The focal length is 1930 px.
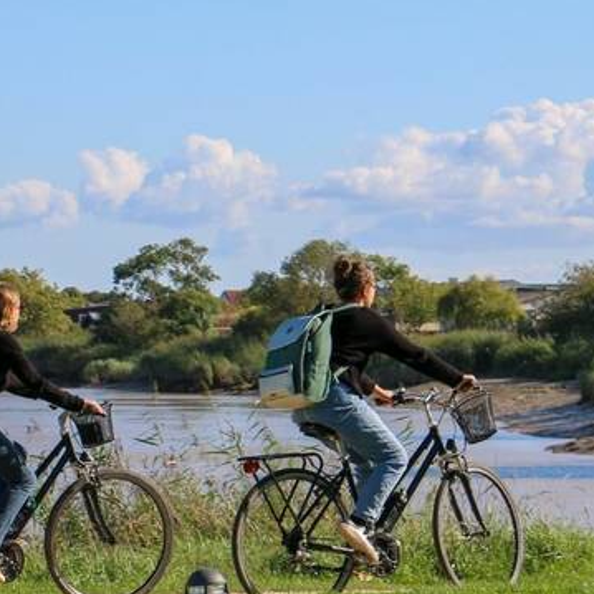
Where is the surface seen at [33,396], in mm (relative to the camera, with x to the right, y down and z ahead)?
(-1525, 575, 11157)

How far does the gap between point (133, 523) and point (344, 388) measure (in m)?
2.46

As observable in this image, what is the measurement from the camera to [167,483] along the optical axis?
56.6ft

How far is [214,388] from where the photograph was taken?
237 feet

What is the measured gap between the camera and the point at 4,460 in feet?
35.4

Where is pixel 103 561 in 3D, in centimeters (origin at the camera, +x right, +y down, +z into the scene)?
(-120, 164, 1193)

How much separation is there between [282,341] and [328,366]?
0.30 meters

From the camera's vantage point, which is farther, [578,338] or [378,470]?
[578,338]

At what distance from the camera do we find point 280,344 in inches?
424

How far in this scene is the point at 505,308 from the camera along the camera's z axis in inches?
3060

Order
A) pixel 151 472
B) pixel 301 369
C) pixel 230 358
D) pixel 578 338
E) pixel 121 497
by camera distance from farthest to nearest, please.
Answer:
pixel 230 358 > pixel 578 338 > pixel 151 472 > pixel 121 497 > pixel 301 369

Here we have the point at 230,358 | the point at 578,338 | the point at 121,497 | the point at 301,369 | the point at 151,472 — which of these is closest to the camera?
the point at 301,369

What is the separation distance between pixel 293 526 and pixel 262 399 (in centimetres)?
80

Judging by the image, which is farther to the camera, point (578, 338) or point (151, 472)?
point (578, 338)

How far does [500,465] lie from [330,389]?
71.1ft

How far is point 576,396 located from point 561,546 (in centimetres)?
3821

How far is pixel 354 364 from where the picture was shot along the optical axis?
1097cm

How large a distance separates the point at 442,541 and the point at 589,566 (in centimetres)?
245

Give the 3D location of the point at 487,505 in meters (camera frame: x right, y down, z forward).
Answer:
(1.19, 1.30, 12.04)

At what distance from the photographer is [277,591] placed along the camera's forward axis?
11.5 metres

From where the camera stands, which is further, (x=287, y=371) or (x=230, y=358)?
(x=230, y=358)

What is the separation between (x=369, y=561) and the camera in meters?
11.1

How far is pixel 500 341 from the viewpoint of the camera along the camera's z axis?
215 ft
